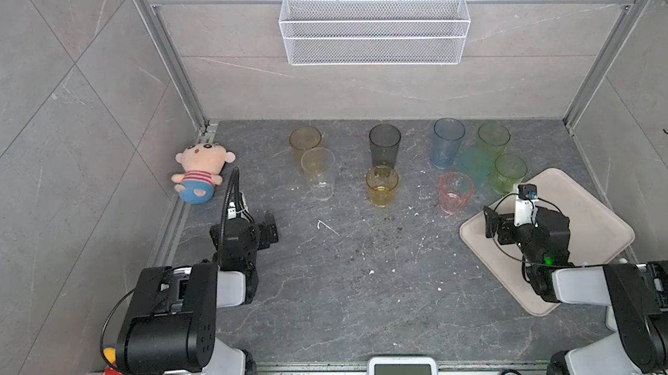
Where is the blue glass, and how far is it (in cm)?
(448, 132), 102.3 cm
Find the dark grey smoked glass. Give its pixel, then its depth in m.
(384, 139), 1.002 m
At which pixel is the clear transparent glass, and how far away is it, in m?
(317, 163), 1.028 m
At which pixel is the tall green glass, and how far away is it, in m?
(496, 140), 1.003 m
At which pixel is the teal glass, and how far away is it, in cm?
(476, 161), 104.8 cm
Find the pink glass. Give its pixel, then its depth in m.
(454, 190), 1.061 m
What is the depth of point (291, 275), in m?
0.914
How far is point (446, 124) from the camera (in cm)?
103.9
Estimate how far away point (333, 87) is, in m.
1.172
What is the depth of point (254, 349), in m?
0.809
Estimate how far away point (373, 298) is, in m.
0.877
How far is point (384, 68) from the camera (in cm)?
111.6
